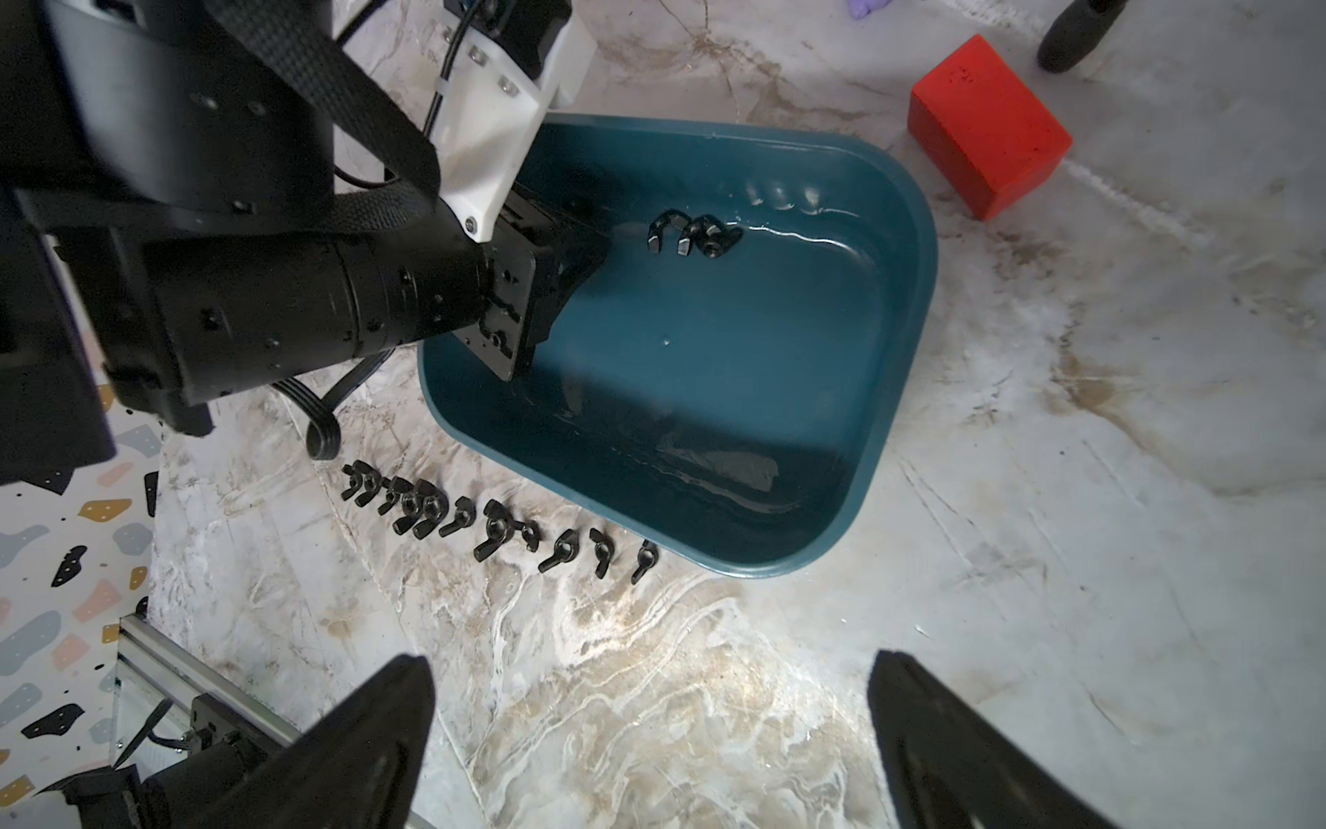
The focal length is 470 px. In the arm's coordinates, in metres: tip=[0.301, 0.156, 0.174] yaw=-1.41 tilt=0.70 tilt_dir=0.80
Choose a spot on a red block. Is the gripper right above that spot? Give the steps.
Red block: at (987, 130)
Spot straight below the gripper: (764, 572)
Error right in the picture ≈ 0.083 m
Error up in the picture ≈ 0.162 m
Picture right, in the arm's axes = (cos(yaw), sin(yaw)) = (cos(-1.41), sin(-1.41)) = (0.160, -0.987)
Picture up, in the arm's axes = (-sin(yaw), cos(yaw)) = (0.987, 0.160)
Move = error right * picture right + error up * picture up = 0.083 * (0.160, -0.987) + 0.162 * (0.987, 0.160) = (0.173, -0.056) m
Goal = tip + move = (0.301, 0.156) + (0.173, -0.056) = (0.474, 0.100) m
Distance to move = sqrt(0.173^2 + (-0.056)^2) = 0.182 m
Lined up (within 0.02 m)? 0.182 >= 0.02, so no
